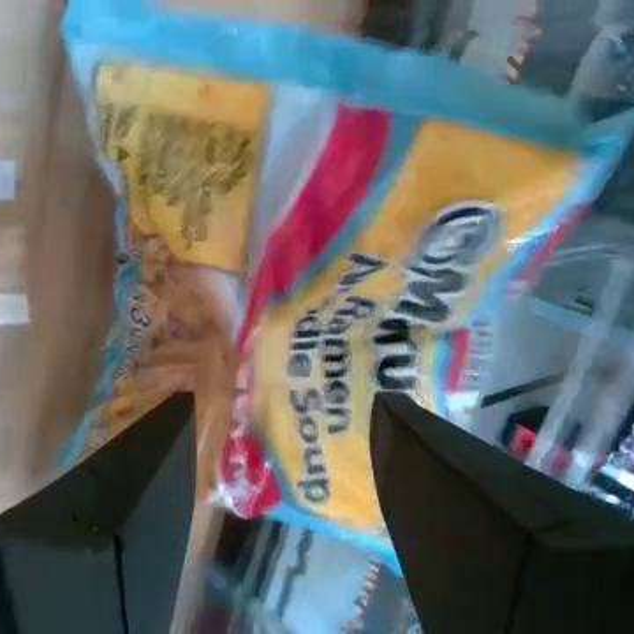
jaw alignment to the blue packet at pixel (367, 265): 1 inch to the right; 1 inch up
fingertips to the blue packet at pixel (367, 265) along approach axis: 1 inch
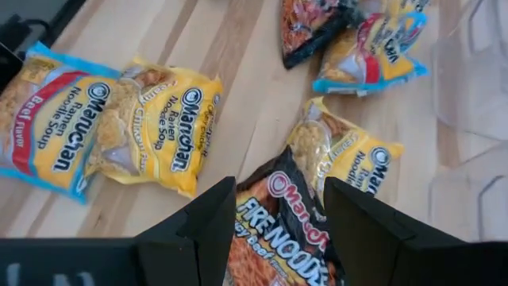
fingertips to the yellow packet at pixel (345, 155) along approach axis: 6 inches
